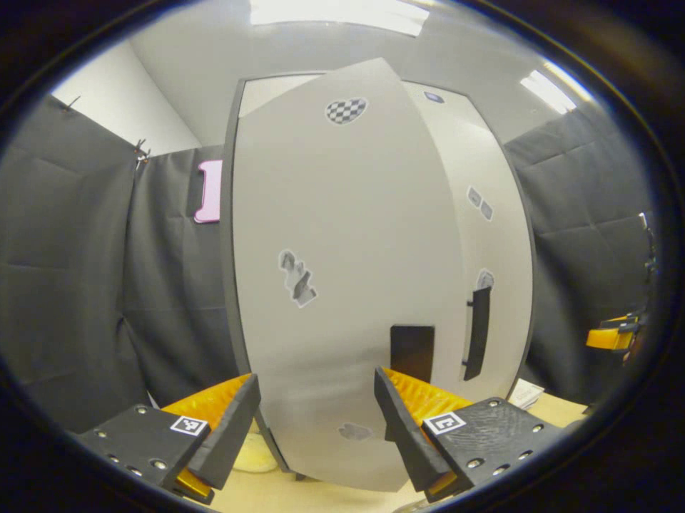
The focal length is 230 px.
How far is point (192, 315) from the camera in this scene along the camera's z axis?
0.704m

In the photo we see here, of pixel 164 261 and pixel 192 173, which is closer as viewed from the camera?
pixel 164 261

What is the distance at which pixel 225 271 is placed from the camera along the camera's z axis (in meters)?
0.289

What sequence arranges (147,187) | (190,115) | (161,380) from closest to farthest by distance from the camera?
(161,380)
(147,187)
(190,115)

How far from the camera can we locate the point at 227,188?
29.7 centimetres

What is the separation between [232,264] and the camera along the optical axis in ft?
0.930

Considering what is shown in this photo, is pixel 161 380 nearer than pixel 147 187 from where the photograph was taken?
Yes

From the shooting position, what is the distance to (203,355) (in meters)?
0.684

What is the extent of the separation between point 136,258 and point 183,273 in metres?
0.248

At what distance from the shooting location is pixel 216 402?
85 mm

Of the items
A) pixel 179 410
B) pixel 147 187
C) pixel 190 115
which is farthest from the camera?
pixel 190 115

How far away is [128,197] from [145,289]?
1.731 feet

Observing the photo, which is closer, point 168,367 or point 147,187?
point 168,367

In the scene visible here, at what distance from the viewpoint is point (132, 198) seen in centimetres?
69.8

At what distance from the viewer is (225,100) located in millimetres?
1712

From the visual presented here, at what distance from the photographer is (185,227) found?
77.9 cm

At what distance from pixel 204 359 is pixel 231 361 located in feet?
0.369

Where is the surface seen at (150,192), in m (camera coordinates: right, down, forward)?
(-0.881, -0.358, 0.745)

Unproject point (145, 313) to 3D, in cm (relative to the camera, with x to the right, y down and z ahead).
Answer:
(-76.7, 25.4, 62.0)

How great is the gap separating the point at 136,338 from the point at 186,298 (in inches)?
12.53

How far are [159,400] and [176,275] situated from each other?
650mm

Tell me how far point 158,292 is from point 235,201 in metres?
0.724

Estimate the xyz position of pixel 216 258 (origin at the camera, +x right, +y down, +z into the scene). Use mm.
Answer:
(-491, 6, 796)
